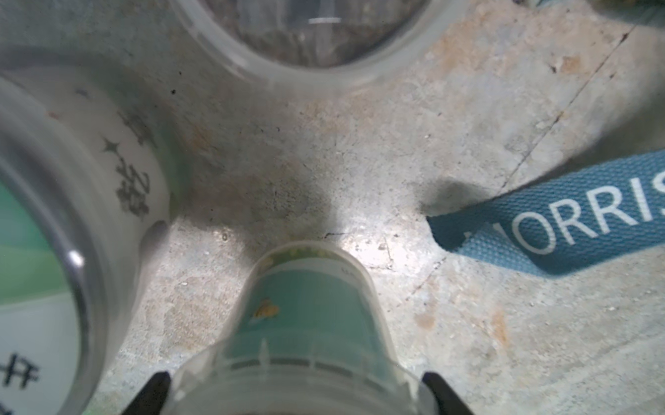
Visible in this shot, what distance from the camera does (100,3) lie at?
10.4 cm

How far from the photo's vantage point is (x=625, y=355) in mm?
213

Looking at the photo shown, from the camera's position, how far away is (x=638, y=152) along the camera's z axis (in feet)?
0.537

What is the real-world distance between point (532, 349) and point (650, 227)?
0.272 feet

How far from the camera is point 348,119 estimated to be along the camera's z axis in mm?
135

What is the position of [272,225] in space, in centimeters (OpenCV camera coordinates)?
(-2.7, 0.7, 14.6)

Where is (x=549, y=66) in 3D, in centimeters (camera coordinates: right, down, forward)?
(8.5, -5.3, 14.3)

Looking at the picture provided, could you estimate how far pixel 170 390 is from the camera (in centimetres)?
8.4

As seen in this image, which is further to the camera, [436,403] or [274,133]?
[274,133]

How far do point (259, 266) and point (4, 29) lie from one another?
0.123m

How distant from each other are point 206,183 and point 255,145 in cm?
2.5

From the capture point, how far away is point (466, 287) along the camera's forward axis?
7.00 inches

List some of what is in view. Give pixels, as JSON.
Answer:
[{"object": "standing green-labelled jar", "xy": [305, 320]}]

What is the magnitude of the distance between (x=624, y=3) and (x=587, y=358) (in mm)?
171

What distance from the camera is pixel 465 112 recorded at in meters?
0.144

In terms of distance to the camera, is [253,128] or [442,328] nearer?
[253,128]

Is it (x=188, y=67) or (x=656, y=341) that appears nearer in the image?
(x=188, y=67)

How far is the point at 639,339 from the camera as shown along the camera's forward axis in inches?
8.30
